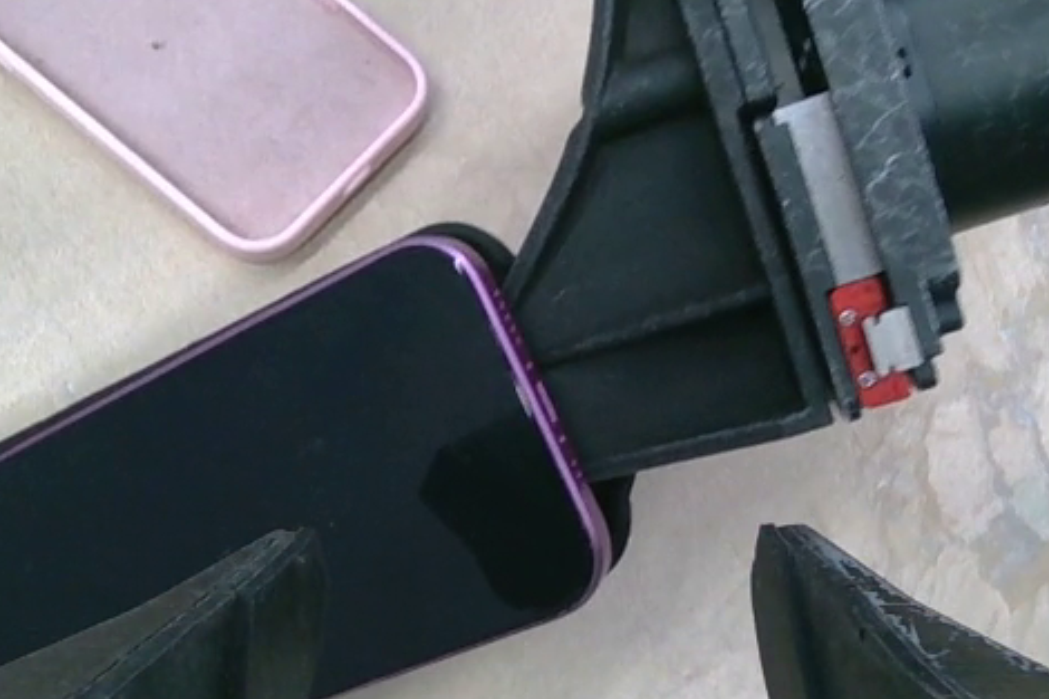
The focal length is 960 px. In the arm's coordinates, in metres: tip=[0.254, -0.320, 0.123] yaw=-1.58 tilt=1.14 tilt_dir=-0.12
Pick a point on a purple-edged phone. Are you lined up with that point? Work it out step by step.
Purple-edged phone: at (351, 420)
Where the gripper would land if it went straight down: (526, 559)
Offset right in the picture ≈ -0.030 m
Offset up in the picture ≈ 0.024 m
Picture right, in the arm's axes = (cos(yaw), sin(yaw)) = (cos(-1.58), sin(-1.58)) = (-0.009, -1.000)
Picture up, in the arm's axes = (-sin(yaw), cos(yaw)) = (1.000, -0.009)
Move = offset right * picture right + offset up * picture up = -0.030 * (-0.009, -1.000) + 0.024 * (1.000, -0.009) = (0.024, 0.030) m
Goal = tip + move = (0.254, -0.320) + (0.024, 0.030) = (0.278, -0.290) m
Distance to move = sqrt(0.024^2 + 0.030^2) = 0.038 m
Lined up (within 0.02 m)? 0.038 >= 0.02, so no
